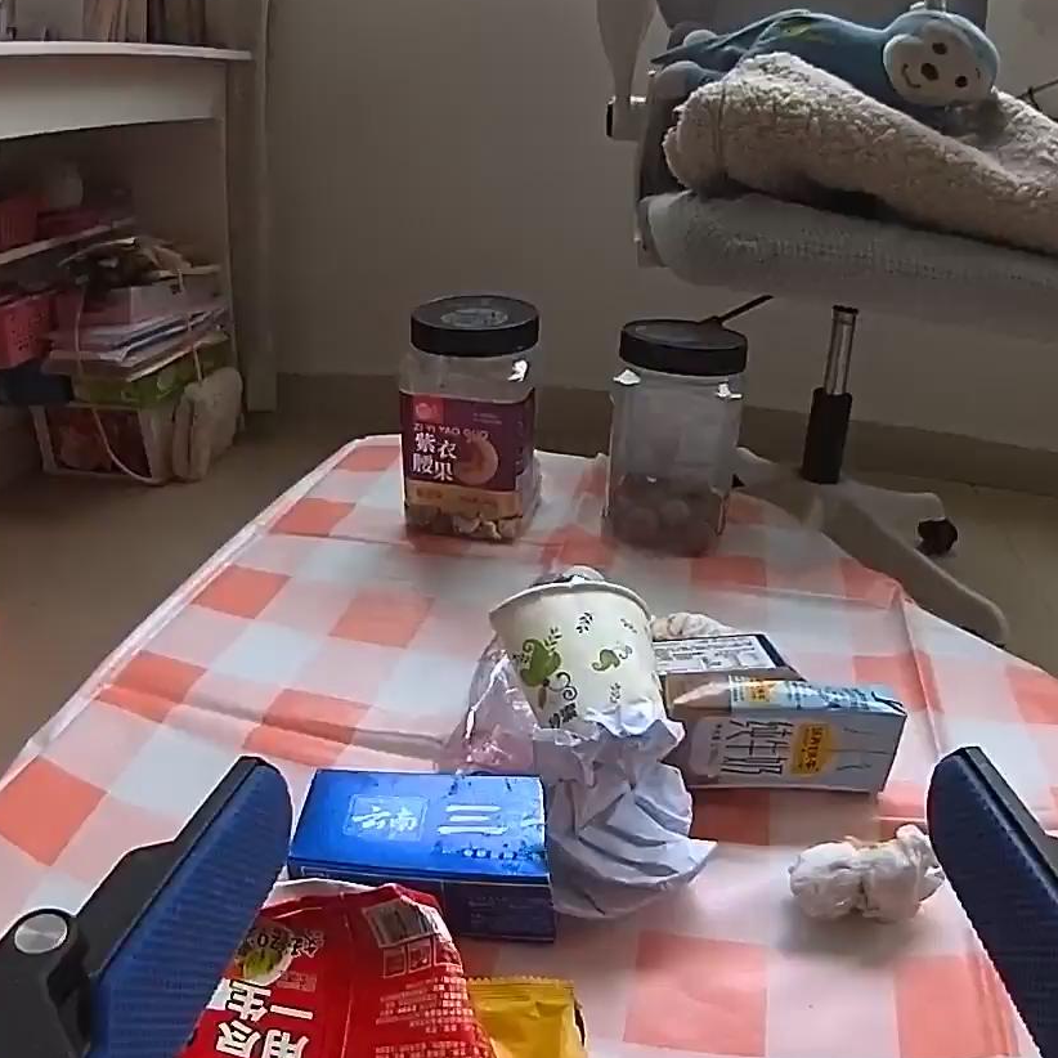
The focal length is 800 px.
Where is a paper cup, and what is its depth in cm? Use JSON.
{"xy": [578, 642], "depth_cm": 35.3}
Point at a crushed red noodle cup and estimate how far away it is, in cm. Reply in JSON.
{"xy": [336, 1036], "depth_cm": 21.6}
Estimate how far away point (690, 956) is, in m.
0.30
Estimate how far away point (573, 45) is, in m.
1.17
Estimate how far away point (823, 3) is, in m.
0.91
